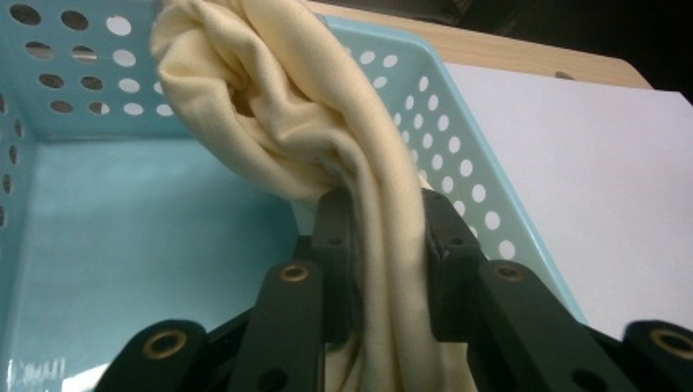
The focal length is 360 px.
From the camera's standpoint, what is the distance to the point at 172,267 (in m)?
0.17

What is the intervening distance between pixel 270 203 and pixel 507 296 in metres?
0.16

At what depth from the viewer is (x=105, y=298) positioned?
0.15 meters

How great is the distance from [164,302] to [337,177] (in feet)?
0.37

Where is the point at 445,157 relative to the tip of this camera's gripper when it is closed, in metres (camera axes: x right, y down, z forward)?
(0.043, -0.027, 0.078)

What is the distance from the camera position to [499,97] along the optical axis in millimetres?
367

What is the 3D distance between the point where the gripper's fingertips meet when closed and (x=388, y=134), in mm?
33

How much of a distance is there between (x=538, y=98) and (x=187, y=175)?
0.38m

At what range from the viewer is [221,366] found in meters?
0.06

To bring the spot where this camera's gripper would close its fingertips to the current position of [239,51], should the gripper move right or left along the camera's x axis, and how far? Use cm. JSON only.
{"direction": "left", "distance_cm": 3.9}

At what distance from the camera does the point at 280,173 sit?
10.3 cm

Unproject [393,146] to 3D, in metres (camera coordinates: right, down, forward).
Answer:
(0.012, -0.012, 0.087)

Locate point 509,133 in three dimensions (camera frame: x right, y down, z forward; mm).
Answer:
(157, -60, 338)

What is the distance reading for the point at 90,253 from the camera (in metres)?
0.16

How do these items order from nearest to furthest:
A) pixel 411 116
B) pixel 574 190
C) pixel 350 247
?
pixel 350 247 < pixel 411 116 < pixel 574 190

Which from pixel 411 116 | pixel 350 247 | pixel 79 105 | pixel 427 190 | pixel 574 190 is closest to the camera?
pixel 350 247

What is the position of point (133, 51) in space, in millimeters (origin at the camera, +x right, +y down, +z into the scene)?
(-96, -65, 158)

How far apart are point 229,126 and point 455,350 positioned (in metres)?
0.08

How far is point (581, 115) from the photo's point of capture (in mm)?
416

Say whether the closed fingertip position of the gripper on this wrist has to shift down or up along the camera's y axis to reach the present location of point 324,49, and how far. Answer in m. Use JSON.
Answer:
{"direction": "up", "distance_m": 0.044}

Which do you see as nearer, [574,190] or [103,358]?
[103,358]

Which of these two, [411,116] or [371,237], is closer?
[371,237]

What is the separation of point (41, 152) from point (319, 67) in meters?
0.17

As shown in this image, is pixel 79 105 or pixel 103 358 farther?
pixel 79 105

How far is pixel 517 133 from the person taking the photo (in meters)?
0.34

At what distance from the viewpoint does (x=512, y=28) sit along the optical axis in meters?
1.40

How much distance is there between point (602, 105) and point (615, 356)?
504mm
